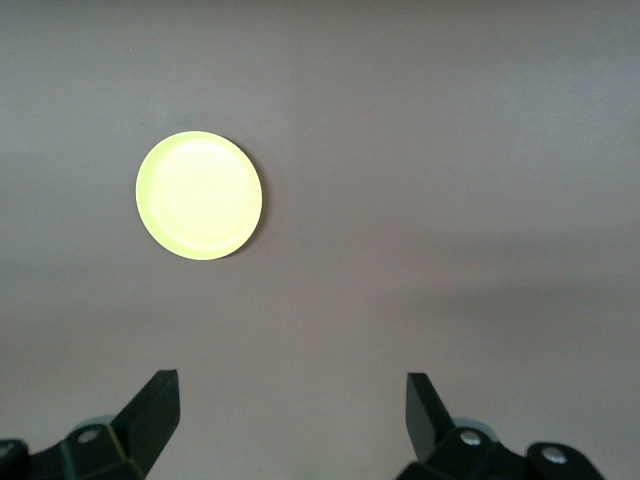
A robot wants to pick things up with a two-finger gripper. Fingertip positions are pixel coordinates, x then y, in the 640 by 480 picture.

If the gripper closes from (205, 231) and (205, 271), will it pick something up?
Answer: Yes

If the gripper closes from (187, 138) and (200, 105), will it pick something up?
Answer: No

